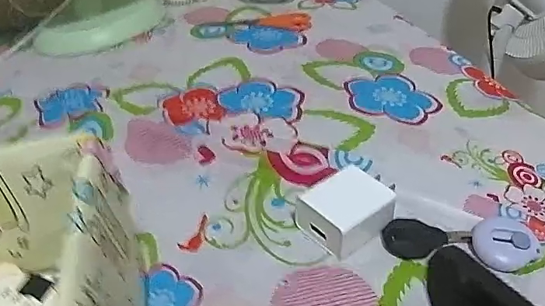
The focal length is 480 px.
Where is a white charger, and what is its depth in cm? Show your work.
Location: (346, 210)
Edge pixels: (318, 241), (369, 176)
Size in pixels = √((369 − 318)² + (241 − 176)²) = 83 px
Actual size ≈ 4.9 cm
Distance from the camera = focal length × actual size / size in pixels = 480 × 4.9 / 83 = 28.3 cm
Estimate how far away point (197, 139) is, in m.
0.34
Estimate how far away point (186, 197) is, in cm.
30.1
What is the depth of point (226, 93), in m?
0.40
